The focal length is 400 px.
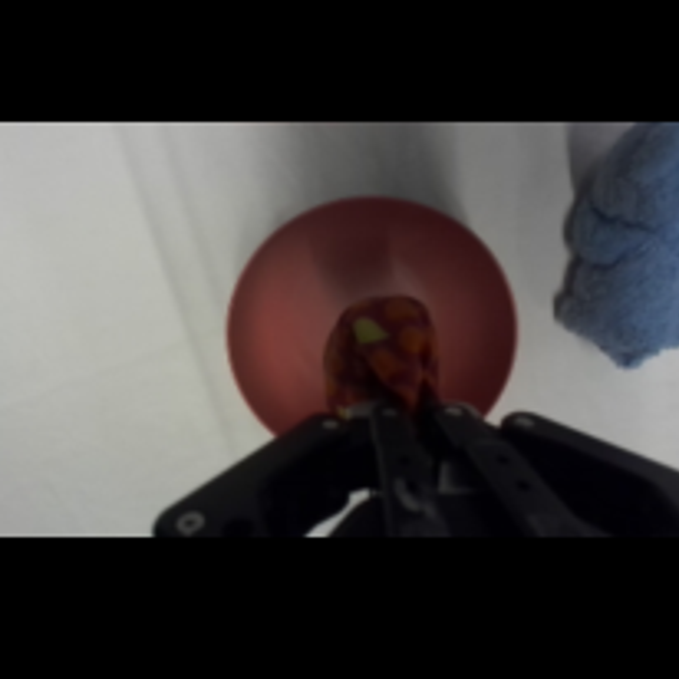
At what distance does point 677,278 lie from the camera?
227 mm

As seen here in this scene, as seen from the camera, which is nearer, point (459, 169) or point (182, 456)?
point (459, 169)

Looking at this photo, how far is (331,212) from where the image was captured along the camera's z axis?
22.5 cm

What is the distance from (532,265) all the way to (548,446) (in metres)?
0.203

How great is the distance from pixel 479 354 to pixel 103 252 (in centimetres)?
27.6

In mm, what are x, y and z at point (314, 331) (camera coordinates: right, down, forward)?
(-19, -6, 297)

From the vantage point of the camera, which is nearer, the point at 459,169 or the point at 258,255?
the point at 258,255

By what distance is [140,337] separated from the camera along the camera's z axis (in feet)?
1.004

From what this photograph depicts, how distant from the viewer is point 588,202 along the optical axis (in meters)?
0.248

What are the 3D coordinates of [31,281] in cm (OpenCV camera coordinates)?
(-23.3, -4.4, 29.5)

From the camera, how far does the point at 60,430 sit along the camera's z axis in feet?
1.100

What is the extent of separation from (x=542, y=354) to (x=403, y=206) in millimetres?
161

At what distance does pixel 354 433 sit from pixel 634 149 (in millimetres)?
207

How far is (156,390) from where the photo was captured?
0.320 metres

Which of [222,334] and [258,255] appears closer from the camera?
[258,255]

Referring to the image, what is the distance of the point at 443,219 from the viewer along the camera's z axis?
0.216 metres

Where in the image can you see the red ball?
(383,354)

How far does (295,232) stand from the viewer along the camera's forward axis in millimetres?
231
